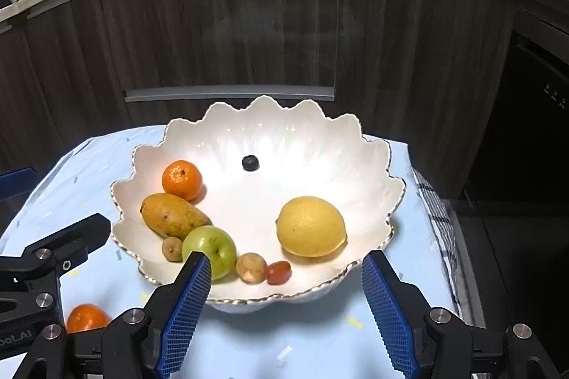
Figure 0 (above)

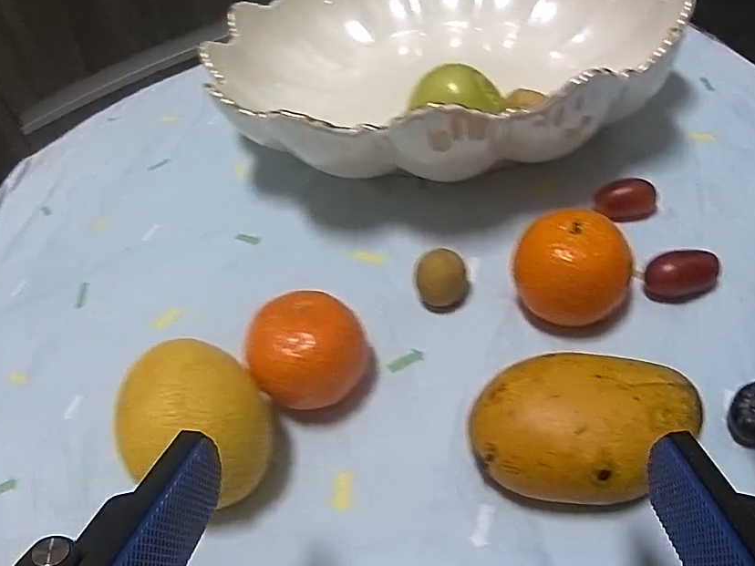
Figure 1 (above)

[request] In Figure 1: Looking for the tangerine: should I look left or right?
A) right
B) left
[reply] A
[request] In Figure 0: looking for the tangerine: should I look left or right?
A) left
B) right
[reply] A
